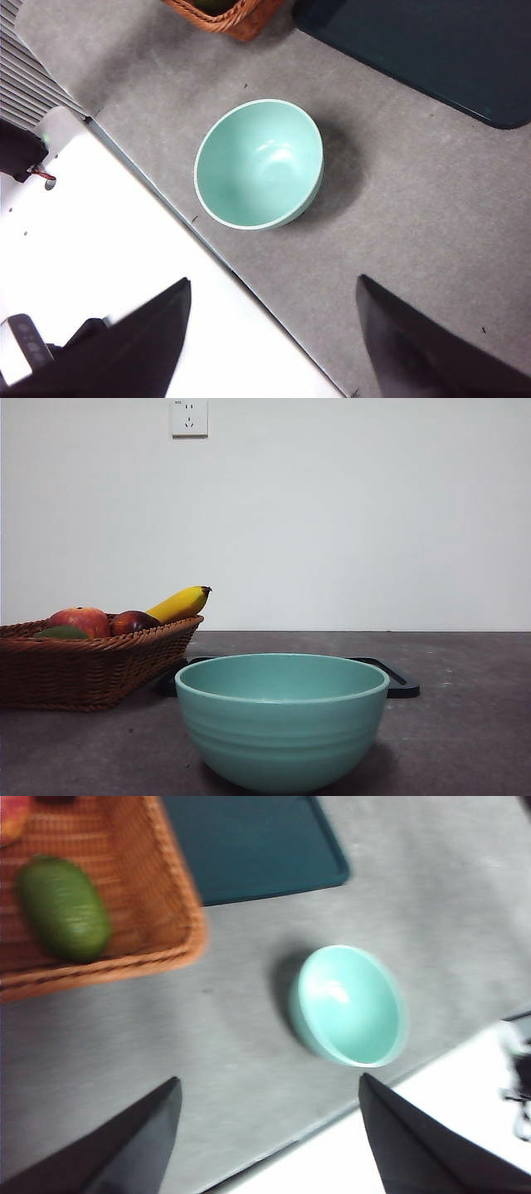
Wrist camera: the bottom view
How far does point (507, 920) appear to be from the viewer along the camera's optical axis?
2.125 feet

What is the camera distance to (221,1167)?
30.3 centimetres

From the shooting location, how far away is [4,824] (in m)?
0.262

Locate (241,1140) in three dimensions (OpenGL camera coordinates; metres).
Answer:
(-0.026, -0.122, -0.317)

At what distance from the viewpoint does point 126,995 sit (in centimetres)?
31.2

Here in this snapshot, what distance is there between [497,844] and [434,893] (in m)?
0.277

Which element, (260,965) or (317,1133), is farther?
(260,965)

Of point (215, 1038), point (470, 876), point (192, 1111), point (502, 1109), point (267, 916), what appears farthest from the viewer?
point (470, 876)

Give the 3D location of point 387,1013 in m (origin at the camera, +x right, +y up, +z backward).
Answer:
(0.120, -0.019, -0.391)

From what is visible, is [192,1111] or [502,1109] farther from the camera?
[502,1109]

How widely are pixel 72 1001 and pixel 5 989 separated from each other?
0.067 meters

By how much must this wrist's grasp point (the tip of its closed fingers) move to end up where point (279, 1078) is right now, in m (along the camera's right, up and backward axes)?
(0.007, -0.048, -0.230)

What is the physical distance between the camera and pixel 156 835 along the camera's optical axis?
1.001ft

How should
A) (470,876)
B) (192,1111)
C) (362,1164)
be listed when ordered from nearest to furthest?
(192,1111) < (362,1164) < (470,876)

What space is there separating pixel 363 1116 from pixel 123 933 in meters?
0.272

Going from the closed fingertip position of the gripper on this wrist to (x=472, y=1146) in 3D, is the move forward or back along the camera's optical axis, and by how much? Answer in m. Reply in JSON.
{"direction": "back", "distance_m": 0.044}

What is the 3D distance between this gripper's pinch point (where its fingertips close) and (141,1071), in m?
0.206

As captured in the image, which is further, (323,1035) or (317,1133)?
(323,1035)

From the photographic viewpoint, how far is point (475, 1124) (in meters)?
0.451

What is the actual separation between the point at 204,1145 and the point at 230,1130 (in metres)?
0.024

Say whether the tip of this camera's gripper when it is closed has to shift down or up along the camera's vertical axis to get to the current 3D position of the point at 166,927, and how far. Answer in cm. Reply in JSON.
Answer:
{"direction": "up", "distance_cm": 8.6}

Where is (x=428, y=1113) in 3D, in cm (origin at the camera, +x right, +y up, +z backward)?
(17.6, -13.2, -42.5)

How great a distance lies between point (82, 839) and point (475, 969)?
524mm

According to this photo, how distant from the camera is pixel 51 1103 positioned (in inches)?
10.41

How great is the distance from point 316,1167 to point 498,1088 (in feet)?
0.974

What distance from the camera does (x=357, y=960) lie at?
1.275ft

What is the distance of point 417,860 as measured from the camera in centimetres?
57.7
